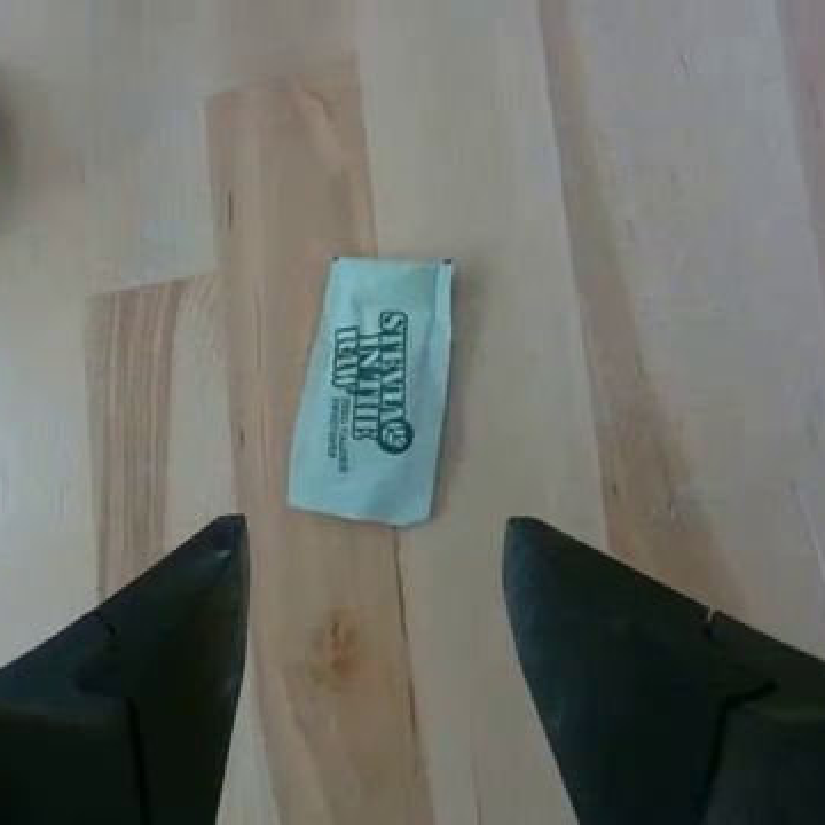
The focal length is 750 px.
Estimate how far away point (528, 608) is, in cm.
9.6
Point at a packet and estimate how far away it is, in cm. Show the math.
Location: (370, 422)
Endpoints: (355, 519), (394, 259)
Span in pixels = sqrt((394 - 355)**2 + (519 - 259)**2) = 263 px
Actual span ~ 6.3 cm
Depth = focal length * actual span / span in pixels = 750 * 6.3 / 263 = 18.0 cm
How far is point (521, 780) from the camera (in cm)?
16.1
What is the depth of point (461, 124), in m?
0.17
